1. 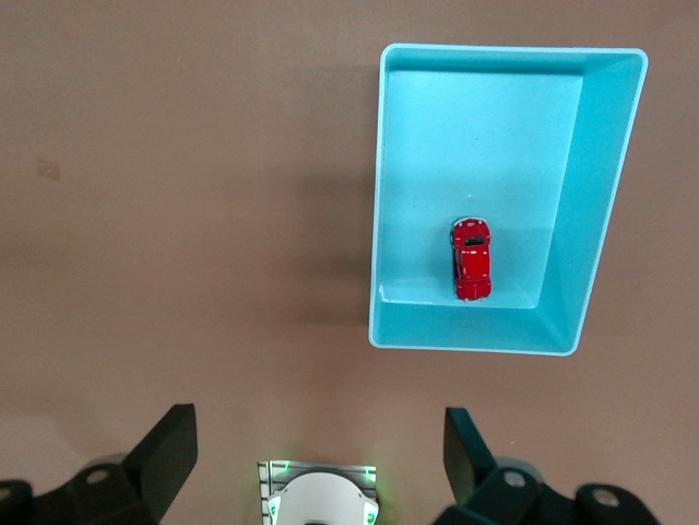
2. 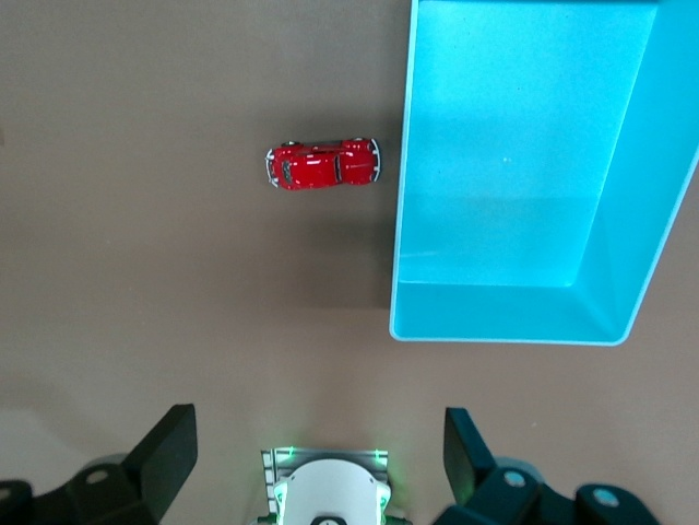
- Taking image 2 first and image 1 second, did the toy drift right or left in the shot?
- Right.
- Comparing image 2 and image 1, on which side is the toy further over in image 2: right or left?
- Left.
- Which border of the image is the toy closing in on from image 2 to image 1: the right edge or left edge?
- Right edge.
